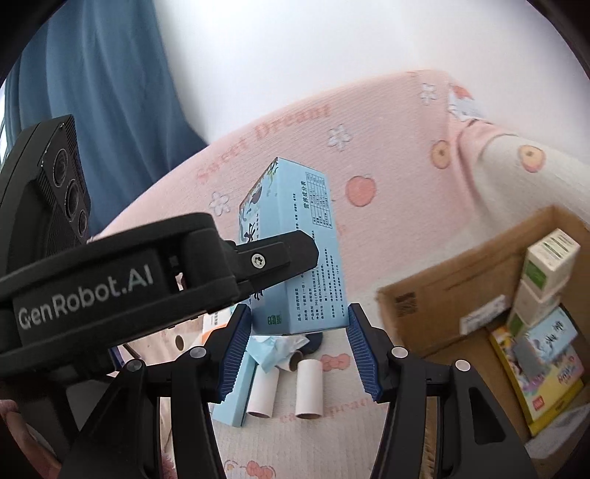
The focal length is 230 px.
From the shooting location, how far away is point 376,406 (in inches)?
9.89

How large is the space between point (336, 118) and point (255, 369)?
529 millimetres

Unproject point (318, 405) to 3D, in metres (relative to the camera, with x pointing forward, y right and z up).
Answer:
(0.278, 0.036, -0.233)

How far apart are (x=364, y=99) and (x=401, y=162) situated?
0.535 ft

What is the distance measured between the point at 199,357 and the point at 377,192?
46.5 centimetres

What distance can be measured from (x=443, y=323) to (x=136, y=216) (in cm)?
74.2

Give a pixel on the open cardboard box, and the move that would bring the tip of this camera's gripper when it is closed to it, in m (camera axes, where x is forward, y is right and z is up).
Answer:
(442, 287), offset (0.102, 0.178, -0.011)

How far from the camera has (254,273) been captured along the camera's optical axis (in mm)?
86

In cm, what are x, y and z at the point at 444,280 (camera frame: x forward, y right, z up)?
(22.7, 17.9, -3.8)

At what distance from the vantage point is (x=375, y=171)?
0.45m

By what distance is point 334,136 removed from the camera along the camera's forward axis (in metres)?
0.45

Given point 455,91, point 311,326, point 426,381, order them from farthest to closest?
1. point 455,91
2. point 311,326
3. point 426,381

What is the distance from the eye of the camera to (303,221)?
0.435 feet

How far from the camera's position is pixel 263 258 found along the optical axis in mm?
91

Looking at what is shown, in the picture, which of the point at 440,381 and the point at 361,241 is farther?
the point at 361,241

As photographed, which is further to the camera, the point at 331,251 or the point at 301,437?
the point at 301,437

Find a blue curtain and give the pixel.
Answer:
[110, 92]

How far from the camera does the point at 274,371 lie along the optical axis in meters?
0.34

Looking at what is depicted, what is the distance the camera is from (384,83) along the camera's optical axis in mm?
381
